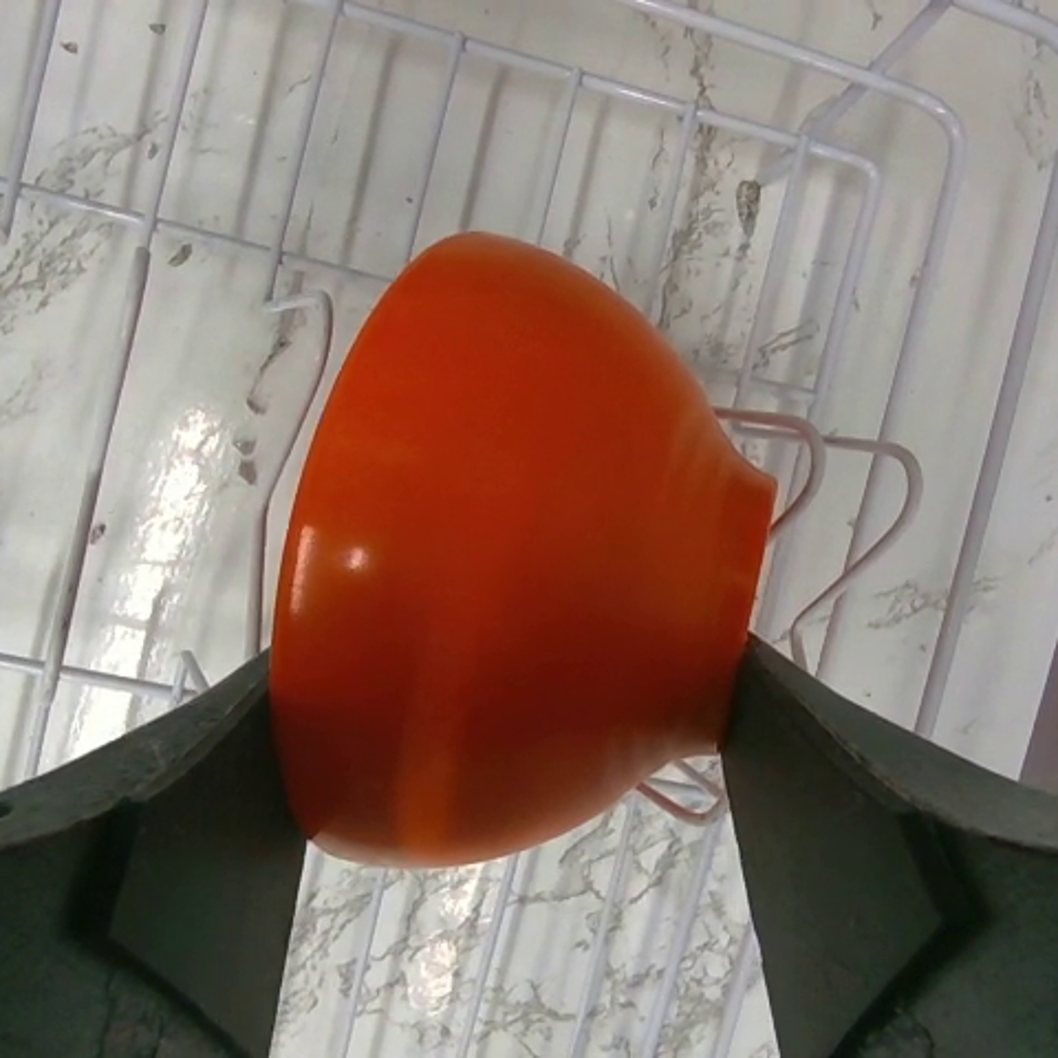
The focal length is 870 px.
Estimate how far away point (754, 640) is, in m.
0.135
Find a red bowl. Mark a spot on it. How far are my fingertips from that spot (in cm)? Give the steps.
Where the fingertips would meet: pixel (520, 651), depth ≈ 14.9 cm
Red bowl: pixel (494, 552), depth ≈ 10.9 cm
Forward = object depth - fingertip depth = 10.9 - 14.9 = -4.0 cm
Right of the fingertips ≈ -0.3 cm
Down from the fingertips ≈ -1.8 cm
Total distance = √(forward² + right² + down²) = √((-4.0)² + (-0.3)² + (-1.8)²) = 4.4 cm
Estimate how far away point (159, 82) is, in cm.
22.6
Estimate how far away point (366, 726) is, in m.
0.109
